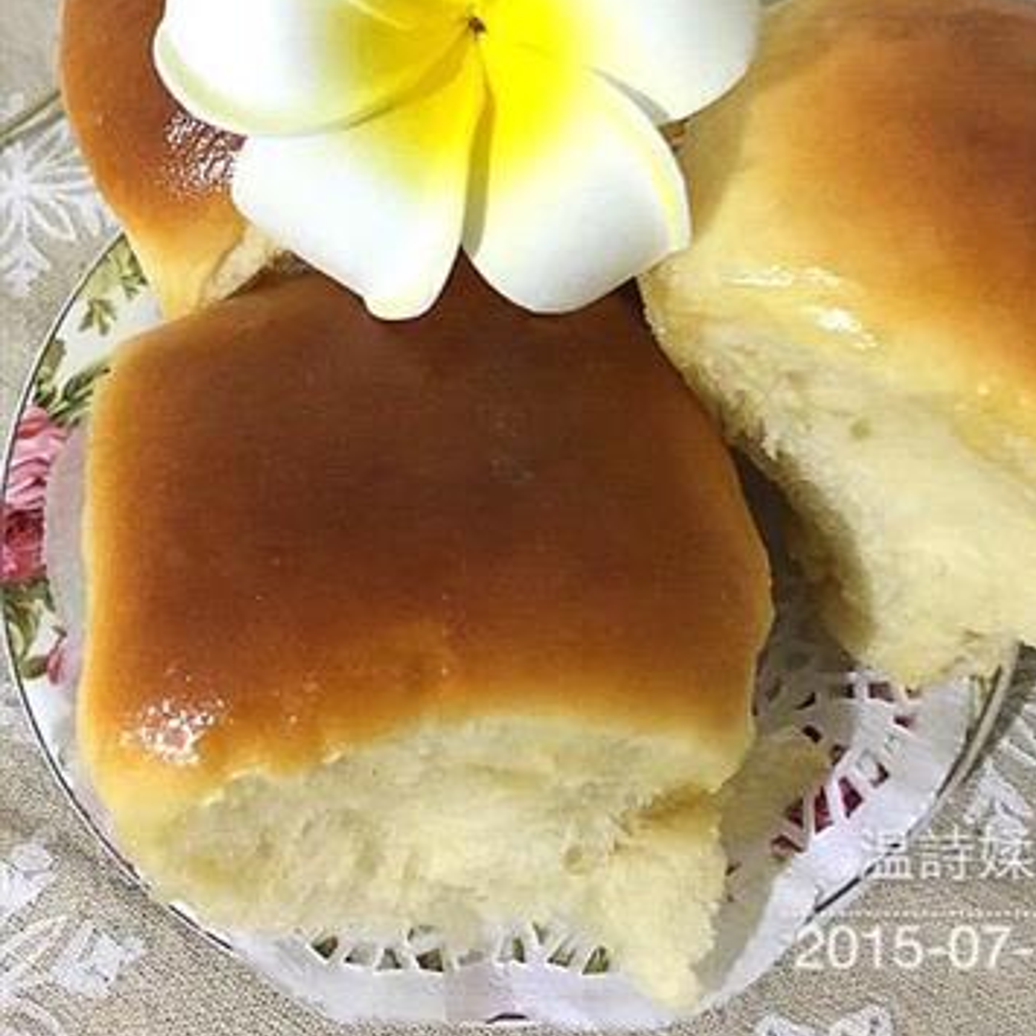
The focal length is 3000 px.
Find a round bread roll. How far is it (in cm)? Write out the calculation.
Location: (417, 624)
Endpoints: (97, 391), (720, 833)
Apparent span = √((720 - 97)² + (833 - 391)²) = 764 px
Actual span ≈ 9.3 cm
Depth = focal length × actual span / apparent span = 3000 × 9.3 / 764 = 36.5 cm
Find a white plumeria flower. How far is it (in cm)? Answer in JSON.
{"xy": [452, 36], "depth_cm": 37.2}
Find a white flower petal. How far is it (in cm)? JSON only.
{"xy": [272, 24], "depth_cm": 36.5}
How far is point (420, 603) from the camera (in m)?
0.356
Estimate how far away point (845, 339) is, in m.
0.364
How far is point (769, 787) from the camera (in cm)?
40.2
